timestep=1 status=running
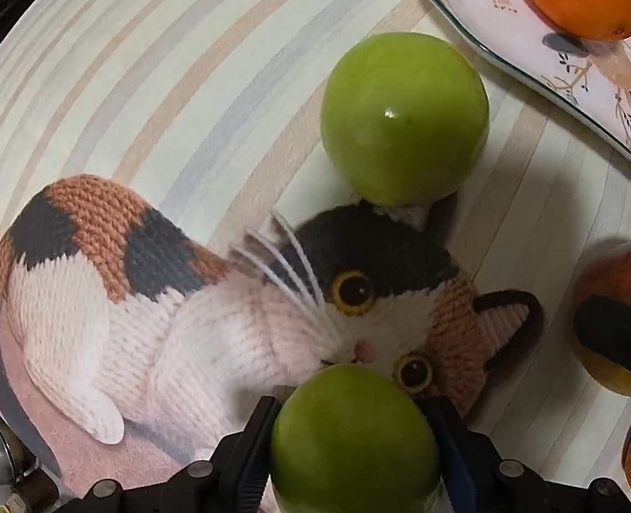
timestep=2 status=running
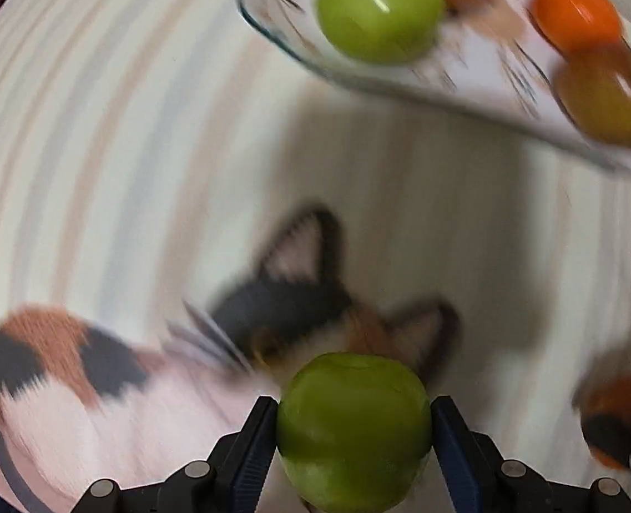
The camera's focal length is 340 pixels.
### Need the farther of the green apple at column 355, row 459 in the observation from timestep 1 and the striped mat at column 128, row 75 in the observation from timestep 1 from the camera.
the striped mat

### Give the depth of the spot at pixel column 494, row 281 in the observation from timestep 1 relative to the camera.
about 0.12m

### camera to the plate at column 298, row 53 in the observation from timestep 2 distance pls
about 0.12m

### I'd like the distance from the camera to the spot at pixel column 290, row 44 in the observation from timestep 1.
about 0.14m

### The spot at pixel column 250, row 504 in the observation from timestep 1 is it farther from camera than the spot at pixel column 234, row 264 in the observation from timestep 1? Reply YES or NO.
NO

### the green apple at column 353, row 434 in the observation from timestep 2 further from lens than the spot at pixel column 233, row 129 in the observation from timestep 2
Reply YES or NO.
NO

